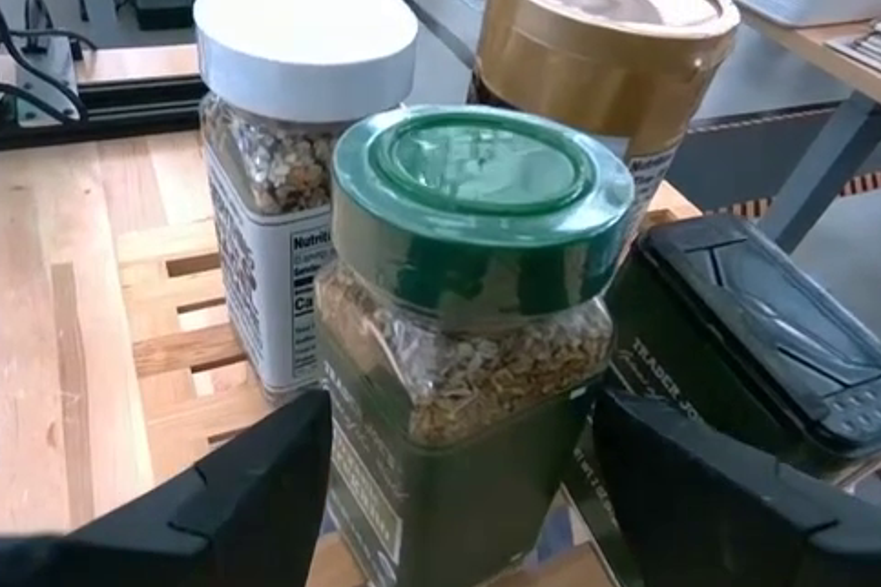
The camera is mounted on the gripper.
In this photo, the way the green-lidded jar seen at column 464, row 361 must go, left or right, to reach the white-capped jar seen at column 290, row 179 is left.
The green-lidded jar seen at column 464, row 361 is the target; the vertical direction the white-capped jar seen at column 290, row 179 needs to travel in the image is down.
